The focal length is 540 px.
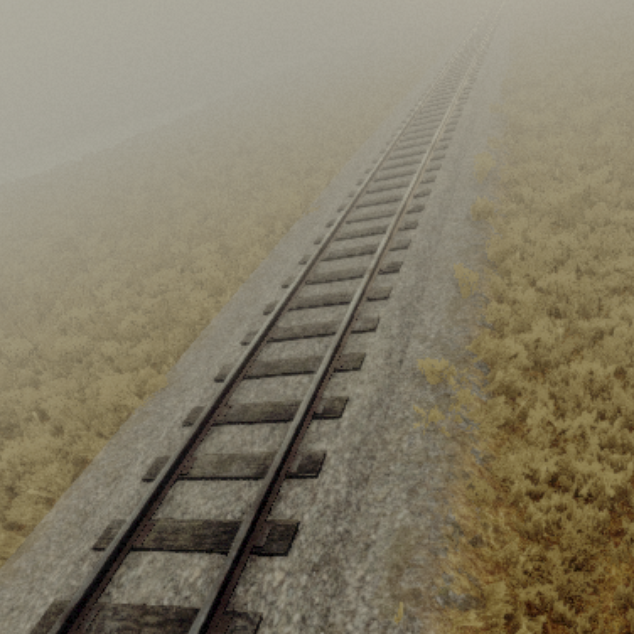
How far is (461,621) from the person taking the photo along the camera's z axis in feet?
14.3

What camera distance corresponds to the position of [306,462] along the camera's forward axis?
21.0ft

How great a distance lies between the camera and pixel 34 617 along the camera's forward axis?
569cm

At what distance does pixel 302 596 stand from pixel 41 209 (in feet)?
100

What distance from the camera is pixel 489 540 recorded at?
17.3ft

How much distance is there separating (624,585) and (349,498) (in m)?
2.90

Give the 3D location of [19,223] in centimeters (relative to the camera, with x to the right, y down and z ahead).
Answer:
(-1424, -421, 2946)

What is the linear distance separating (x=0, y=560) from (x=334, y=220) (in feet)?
33.4

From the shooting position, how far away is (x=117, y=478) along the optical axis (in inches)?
304

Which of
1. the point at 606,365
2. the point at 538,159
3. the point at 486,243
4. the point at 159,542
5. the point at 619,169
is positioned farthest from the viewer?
the point at 538,159

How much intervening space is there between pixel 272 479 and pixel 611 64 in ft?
82.0

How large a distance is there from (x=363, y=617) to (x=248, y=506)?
204 centimetres

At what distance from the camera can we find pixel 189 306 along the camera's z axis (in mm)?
12936

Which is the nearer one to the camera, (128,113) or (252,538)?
(252,538)

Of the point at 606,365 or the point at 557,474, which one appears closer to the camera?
the point at 557,474

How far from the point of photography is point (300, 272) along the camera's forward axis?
37.4 feet

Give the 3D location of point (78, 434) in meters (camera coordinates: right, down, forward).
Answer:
(-4.12, 2.13, 9.86)

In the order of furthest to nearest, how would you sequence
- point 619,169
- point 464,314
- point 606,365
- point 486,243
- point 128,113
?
1. point 128,113
2. point 619,169
3. point 486,243
4. point 464,314
5. point 606,365

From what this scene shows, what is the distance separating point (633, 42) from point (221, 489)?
2800 cm

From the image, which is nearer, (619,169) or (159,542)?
(159,542)

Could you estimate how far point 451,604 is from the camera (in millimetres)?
4568
